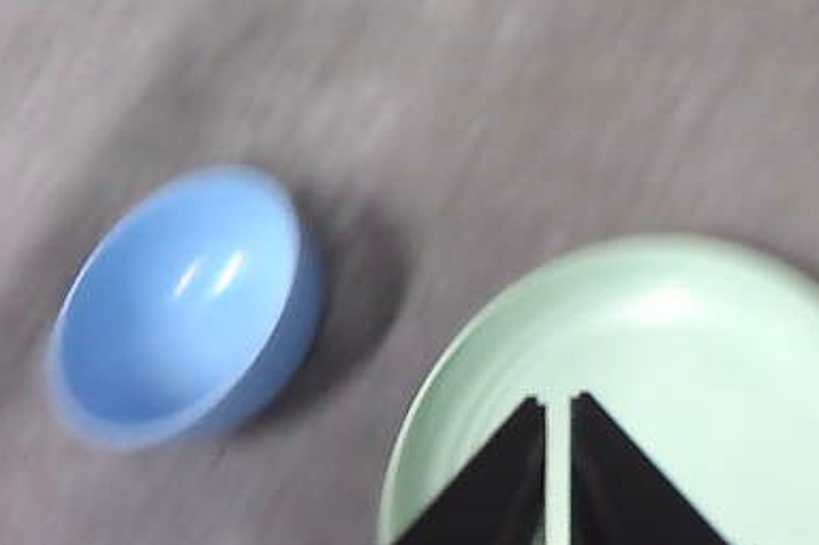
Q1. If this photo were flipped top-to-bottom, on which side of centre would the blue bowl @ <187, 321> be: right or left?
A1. left

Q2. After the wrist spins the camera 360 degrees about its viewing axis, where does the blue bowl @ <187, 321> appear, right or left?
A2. left

